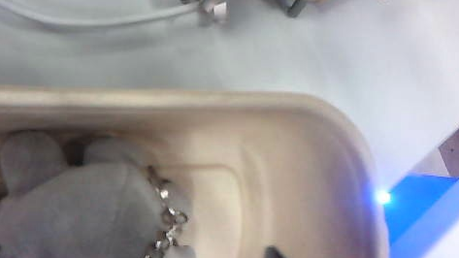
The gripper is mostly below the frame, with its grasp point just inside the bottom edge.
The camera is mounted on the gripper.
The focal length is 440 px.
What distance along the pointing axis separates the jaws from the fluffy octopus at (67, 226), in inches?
0.7 inches
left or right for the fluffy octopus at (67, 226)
left
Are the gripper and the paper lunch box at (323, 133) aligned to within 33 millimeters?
no
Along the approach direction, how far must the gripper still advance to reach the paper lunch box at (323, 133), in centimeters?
6.3 centimeters
